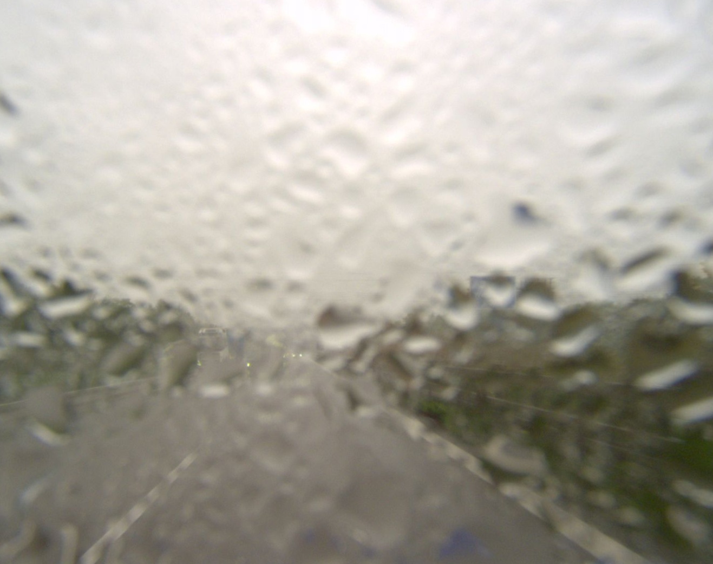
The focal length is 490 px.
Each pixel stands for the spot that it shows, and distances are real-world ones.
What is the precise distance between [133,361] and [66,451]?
1794 inches

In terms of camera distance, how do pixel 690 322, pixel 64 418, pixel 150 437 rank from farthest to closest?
pixel 690 322, pixel 150 437, pixel 64 418

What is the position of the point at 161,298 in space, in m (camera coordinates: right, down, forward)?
(-31.55, 2.80, 75.80)

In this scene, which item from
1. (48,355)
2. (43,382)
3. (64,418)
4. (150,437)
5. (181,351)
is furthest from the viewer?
(181,351)

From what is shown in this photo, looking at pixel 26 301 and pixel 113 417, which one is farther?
pixel 26 301

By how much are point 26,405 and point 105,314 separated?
48.1m

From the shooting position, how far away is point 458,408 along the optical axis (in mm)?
9656

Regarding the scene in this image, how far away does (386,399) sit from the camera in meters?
15.6

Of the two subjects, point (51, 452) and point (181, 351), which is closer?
point (51, 452)

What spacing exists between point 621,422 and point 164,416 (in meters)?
9.74

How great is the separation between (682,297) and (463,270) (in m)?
17.8

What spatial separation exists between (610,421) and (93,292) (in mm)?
53716

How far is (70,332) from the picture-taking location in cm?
3916

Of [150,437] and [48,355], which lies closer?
[150,437]

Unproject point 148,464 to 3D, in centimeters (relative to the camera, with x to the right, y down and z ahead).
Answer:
(-316, 273, 677)

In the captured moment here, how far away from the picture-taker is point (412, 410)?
1164cm

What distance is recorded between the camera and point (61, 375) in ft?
102

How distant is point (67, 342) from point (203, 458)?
1467 inches

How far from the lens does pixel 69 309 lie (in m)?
41.6

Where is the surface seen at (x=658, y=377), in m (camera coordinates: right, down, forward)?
(4.11, 1.40, 7.30)

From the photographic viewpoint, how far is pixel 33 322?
34.8m

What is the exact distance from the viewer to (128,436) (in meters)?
8.66

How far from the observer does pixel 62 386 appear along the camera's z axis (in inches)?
1023
